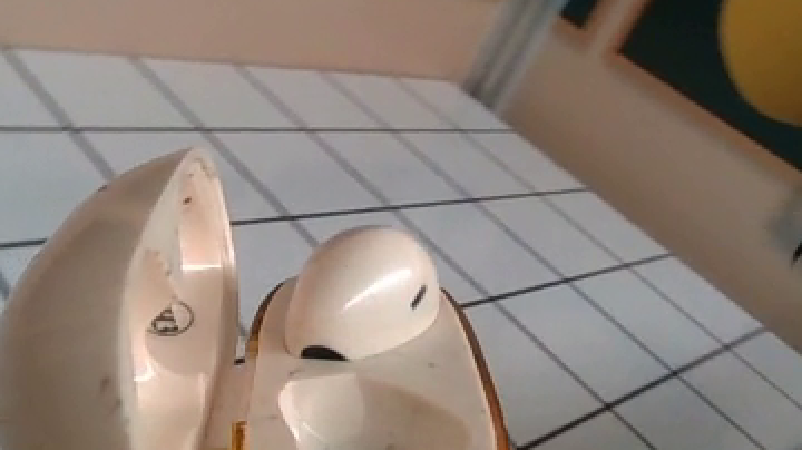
To tow the lid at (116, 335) toward the nearer side edge of the picture, do you pull it right? Answer: no
Looking from the camera, where would a wedge on the lid stop it from drifting sideways into the cream earbud at (370, 290), left or right? Answer: right
